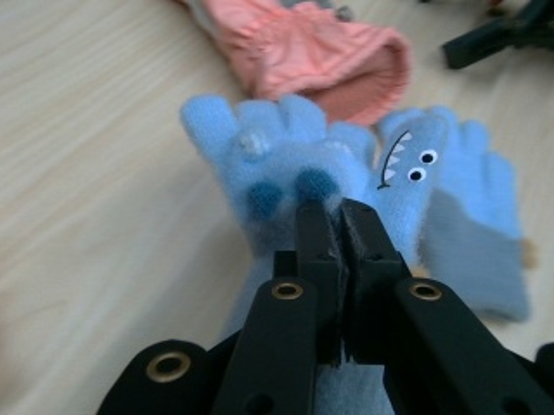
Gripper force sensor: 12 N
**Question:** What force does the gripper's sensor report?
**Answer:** The gripper's force sensor reports 12 N.

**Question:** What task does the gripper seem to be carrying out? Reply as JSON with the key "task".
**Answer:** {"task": "picking up or handling a glove"}

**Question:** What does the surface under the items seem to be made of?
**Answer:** Light wood or wood-look laminate

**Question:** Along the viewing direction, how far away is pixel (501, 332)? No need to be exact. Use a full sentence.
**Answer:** The camera is separated from pixel (501, 332) by 184 mm.

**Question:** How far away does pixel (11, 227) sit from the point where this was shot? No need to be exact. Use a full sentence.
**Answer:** The depth of pixel (11, 227) is 177 mm.

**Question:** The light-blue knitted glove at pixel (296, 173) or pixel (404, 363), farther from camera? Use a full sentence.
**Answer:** Ranking the light-blue knitted glove at pixel (296, 173) and pixel (404, 363) by depth, the farther comes out as the light-blue knitted glove at pixel (296, 173).

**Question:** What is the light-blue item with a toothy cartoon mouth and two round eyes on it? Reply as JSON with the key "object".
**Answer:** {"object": "glove"}

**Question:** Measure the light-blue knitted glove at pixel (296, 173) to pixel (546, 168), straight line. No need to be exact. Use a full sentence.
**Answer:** The actual distance between the light-blue knitted glove at pixel (296, 173) and pixel (546, 168) is close to 215 mm.

